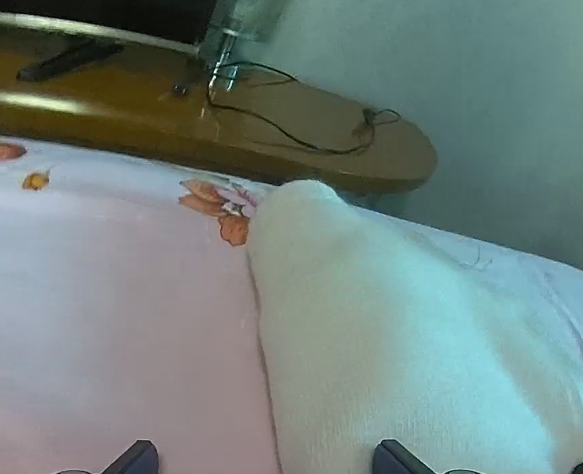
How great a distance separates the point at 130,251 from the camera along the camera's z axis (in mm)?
223

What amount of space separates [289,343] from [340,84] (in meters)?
0.884

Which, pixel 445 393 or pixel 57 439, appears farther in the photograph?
pixel 445 393

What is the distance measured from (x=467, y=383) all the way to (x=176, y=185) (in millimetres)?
196

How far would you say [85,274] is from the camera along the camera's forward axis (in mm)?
199

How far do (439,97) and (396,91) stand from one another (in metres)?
0.102

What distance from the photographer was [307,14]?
0.900 meters

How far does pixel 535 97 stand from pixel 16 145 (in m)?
1.136

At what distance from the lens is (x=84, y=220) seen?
0.229m

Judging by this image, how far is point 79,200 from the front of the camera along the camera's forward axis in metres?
0.241

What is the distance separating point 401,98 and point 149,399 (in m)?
0.981

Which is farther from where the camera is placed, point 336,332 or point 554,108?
point 554,108

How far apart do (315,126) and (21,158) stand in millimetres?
553

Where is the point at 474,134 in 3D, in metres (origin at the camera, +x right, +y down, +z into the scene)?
(0.421, -0.249, 1.114)

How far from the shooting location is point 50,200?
0.232 m

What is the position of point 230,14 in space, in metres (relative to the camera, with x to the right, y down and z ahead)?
(-0.092, -0.363, 0.766)

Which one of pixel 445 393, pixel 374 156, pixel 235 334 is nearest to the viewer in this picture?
pixel 445 393

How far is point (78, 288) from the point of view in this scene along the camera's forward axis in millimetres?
191

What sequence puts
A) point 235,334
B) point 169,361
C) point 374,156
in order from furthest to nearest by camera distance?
point 374,156, point 235,334, point 169,361

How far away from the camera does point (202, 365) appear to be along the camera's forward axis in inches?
7.23

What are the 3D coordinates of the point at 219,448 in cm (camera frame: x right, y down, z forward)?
(-2.3, 6.9, 15.5)

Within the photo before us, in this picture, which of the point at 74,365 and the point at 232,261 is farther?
the point at 232,261

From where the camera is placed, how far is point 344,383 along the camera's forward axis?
0.158 meters
